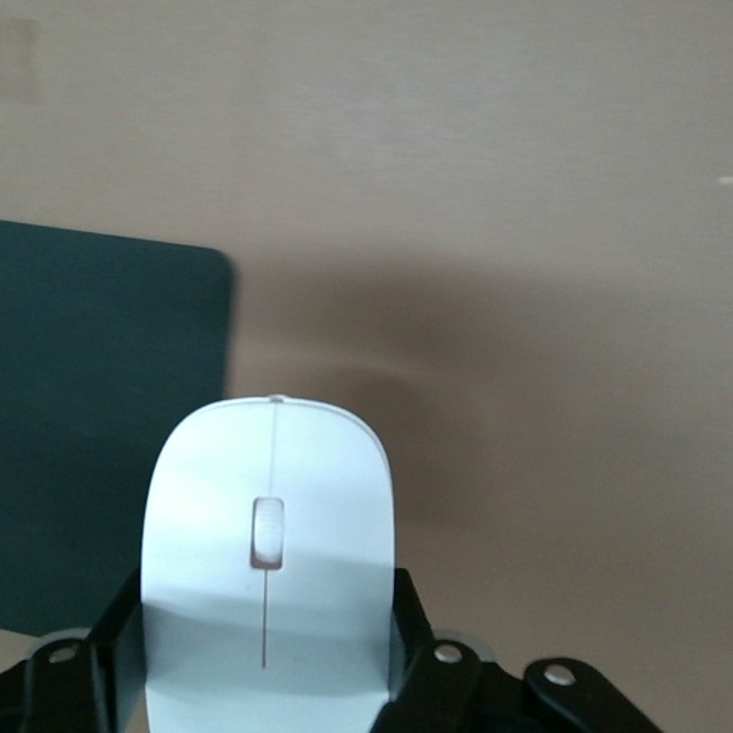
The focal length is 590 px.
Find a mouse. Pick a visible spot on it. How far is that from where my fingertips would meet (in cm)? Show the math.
Where the fingertips would meet: pixel (270, 596), depth ≈ 16.4 cm
Mouse: pixel (266, 556), depth ≈ 13.2 cm
Ahead = object depth - fingertip depth = 13.2 - 16.4 = -3.2 cm
Right of the fingertips ≈ 0.1 cm
Down from the fingertips ≈ -2.1 cm
Total distance = √(ahead² + right² + down²) = √((-3.2)² + 0.1² + (-2.1)²) = 3.8 cm
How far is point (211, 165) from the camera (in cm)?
22.4
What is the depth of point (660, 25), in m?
0.190
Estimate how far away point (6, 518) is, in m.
0.284
